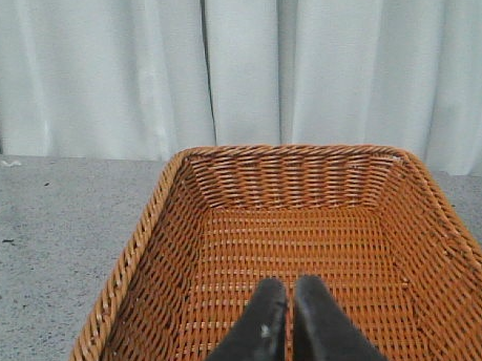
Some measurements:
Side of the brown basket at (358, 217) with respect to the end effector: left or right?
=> right
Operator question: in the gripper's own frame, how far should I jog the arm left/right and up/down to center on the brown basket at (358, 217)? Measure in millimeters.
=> 74 to the right, 129 down
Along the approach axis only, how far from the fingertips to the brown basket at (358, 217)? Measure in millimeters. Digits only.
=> 366
